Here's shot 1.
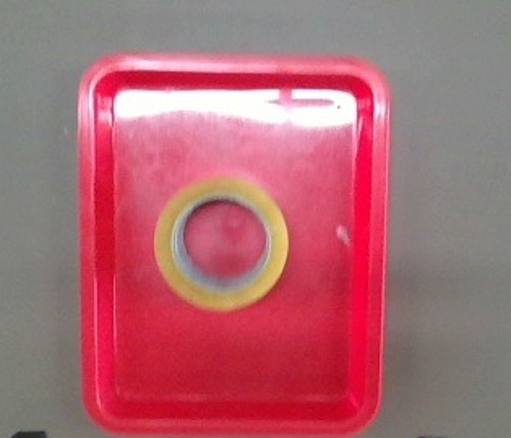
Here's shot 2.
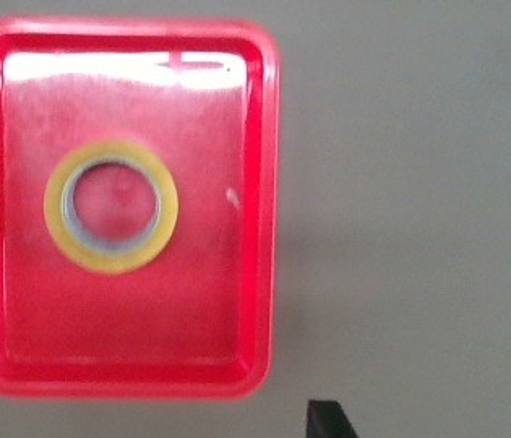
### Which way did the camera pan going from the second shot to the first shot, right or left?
left

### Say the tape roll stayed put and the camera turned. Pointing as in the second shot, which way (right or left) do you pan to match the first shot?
left

